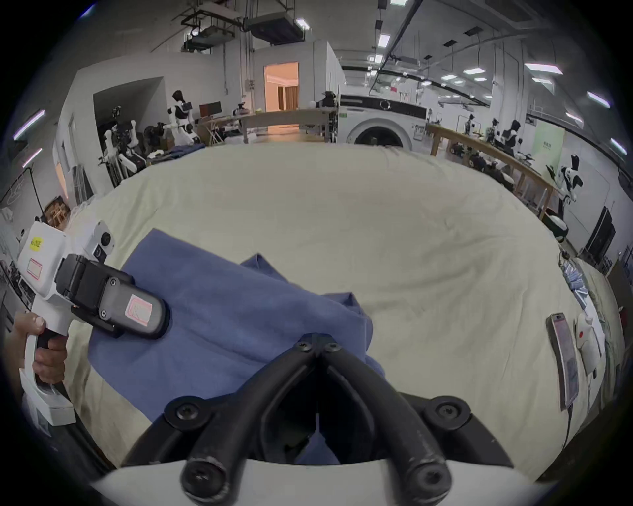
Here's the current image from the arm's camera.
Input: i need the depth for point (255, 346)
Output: about 16.3 cm
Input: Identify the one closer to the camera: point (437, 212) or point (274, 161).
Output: point (437, 212)
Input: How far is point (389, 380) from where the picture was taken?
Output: about 11.9 cm
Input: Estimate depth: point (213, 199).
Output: about 32.9 cm
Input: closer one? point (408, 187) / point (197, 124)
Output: point (408, 187)
